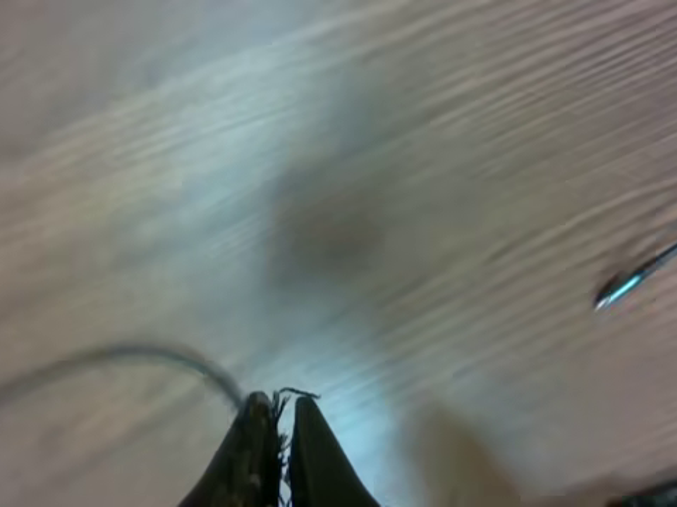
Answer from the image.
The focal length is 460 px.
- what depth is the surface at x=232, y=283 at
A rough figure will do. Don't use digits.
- two hundred seventy-five millimetres
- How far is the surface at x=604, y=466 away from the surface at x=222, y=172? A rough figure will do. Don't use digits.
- three hundred twenty-six millimetres
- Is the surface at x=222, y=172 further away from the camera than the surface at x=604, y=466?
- no
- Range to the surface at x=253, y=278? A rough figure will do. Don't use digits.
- two hundred seventy-six millimetres
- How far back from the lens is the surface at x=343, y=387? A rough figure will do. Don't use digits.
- two hundred ninety-eight millimetres
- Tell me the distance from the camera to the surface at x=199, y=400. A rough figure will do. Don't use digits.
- two hundred eighty-eight millimetres
